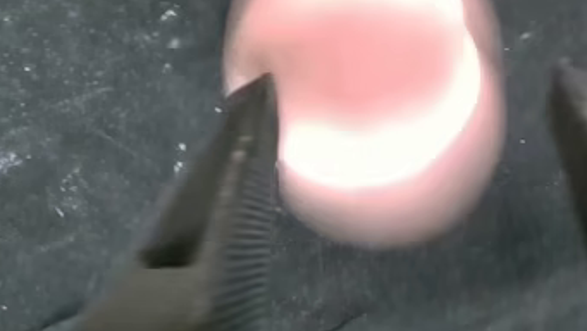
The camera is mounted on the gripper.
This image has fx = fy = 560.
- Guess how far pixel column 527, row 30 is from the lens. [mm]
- 194 mm
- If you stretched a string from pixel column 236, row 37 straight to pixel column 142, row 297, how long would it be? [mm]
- 96 mm
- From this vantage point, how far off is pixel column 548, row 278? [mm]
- 251 mm
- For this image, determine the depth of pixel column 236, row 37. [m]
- 0.157 m
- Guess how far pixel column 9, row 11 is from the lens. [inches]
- 5.4 in
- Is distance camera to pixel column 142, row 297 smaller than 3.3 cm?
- No
